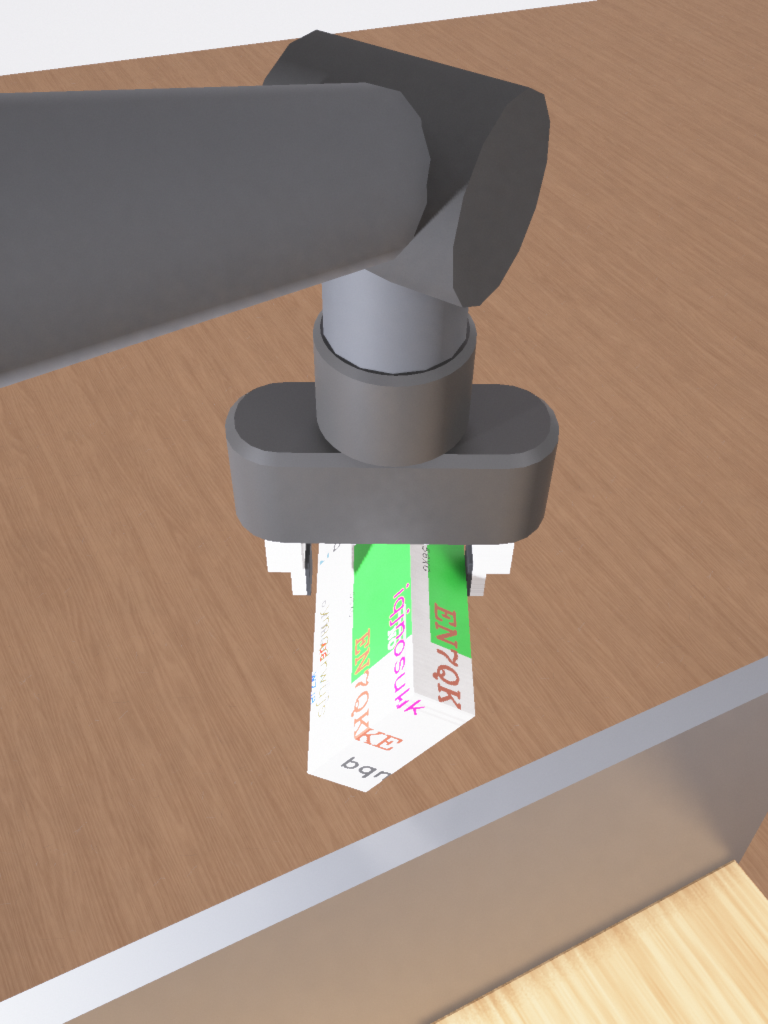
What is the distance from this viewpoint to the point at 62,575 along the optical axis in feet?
7.220

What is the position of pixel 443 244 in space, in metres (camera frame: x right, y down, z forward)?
(0.019, -0.086, 0.347)

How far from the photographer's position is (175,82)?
4.076m

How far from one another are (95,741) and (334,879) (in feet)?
4.965

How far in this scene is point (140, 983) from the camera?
0.461 metres

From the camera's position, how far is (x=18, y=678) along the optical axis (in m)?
2.005

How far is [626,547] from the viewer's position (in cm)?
236.4

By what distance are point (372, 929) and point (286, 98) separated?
0.407 meters

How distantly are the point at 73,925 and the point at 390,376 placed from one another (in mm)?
1508

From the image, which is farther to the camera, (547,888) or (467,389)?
(547,888)

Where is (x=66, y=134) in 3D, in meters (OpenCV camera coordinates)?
(-0.064, -0.076, 0.216)

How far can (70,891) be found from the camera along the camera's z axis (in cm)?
170.8

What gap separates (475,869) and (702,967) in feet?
0.839

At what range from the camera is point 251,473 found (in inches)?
18.38

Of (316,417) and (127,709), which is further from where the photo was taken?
(127,709)

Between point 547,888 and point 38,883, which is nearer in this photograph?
point 547,888

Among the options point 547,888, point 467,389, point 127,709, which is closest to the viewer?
point 467,389

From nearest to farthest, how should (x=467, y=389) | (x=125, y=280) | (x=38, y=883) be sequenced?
(x=125, y=280), (x=467, y=389), (x=38, y=883)

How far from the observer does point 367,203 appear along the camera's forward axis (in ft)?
1.017

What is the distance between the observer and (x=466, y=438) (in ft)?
1.528

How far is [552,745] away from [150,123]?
1.838 m

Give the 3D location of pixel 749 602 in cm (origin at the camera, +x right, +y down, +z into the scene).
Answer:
(76.6, 19.0, 226.4)

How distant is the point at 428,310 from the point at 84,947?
4.996 feet
